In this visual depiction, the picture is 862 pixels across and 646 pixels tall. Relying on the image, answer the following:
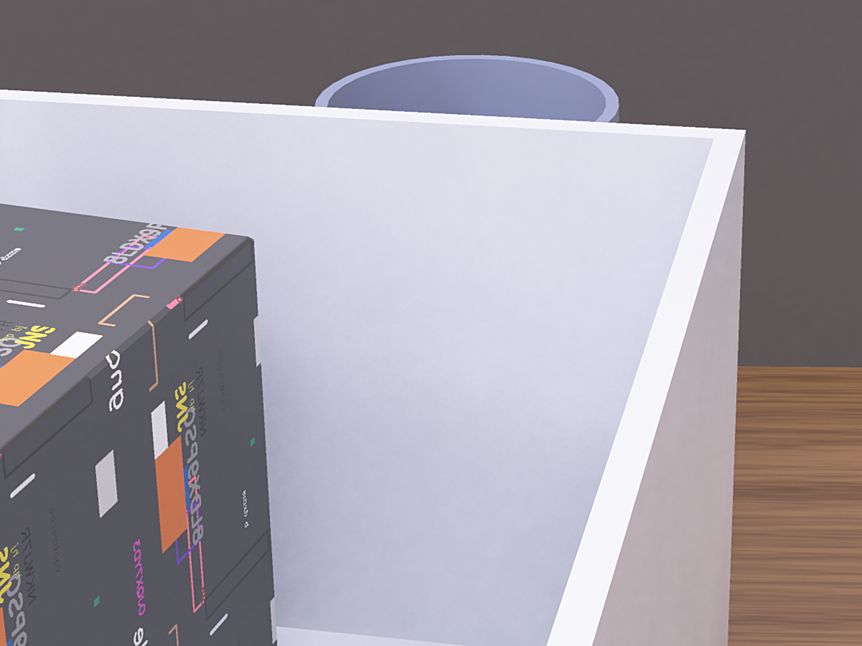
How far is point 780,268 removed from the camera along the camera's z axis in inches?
30.17

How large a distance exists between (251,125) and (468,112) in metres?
0.140

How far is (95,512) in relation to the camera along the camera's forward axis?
0.393 m

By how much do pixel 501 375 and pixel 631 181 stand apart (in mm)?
50

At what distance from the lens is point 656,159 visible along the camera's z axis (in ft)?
1.476

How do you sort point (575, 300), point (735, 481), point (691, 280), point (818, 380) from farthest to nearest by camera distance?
point (818, 380) > point (735, 481) > point (575, 300) > point (691, 280)

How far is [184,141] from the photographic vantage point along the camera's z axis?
47.0cm

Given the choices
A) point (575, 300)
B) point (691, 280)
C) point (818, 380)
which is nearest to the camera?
point (691, 280)

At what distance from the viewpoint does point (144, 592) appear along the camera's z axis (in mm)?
414

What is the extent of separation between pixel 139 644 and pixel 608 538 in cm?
13.1

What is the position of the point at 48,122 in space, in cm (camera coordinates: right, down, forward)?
(-7.6, -4.0, 47.5)

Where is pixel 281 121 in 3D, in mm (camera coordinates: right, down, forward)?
(-29, -39, 464)

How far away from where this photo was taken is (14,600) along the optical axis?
0.371 m

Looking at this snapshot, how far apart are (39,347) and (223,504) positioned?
0.197 feet

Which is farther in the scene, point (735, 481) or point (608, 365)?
point (735, 481)

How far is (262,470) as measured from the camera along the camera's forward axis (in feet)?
1.493

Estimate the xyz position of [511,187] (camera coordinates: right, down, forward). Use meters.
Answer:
(0.016, -0.026, 0.459)

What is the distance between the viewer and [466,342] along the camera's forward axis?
1.558 ft

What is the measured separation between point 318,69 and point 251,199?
0.282 metres

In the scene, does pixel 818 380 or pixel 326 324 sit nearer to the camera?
pixel 326 324

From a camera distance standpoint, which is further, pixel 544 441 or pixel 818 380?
pixel 818 380

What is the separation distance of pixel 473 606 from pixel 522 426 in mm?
45

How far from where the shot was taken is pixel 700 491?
16.24 inches
